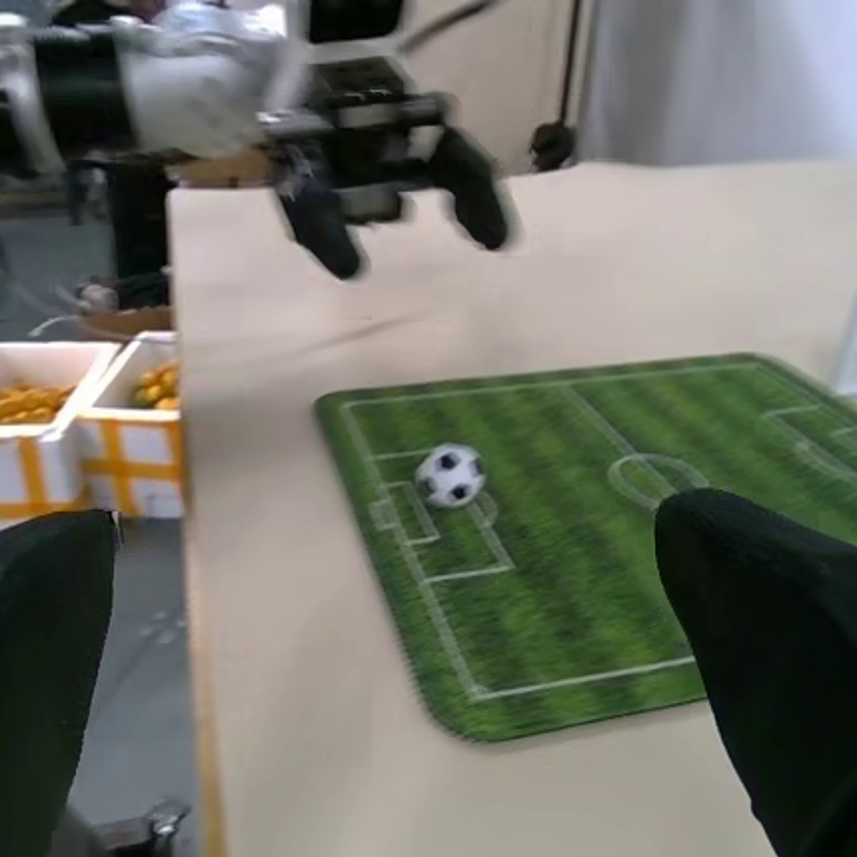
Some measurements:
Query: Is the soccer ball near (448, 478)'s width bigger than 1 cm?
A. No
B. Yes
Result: B
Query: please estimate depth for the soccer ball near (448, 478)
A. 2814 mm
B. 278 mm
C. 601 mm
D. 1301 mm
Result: B
